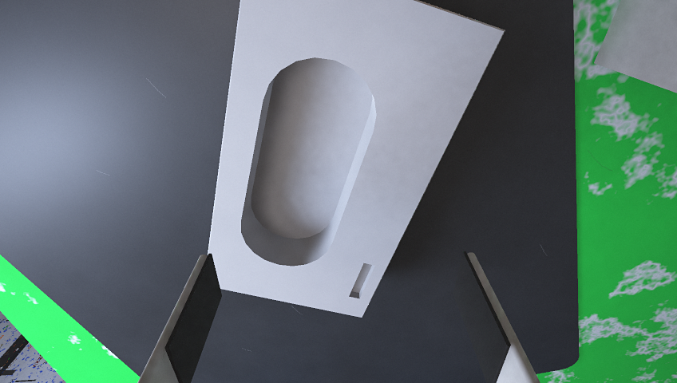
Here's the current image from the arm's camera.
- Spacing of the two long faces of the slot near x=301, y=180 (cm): 4.6
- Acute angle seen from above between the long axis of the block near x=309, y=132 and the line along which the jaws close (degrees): 73
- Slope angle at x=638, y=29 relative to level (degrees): 90
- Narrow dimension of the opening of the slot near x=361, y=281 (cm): 0.6
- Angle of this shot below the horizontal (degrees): 58
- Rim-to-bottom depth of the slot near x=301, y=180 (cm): 2.3
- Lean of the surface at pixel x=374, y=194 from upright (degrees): 90
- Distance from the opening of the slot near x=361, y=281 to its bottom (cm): 0.4
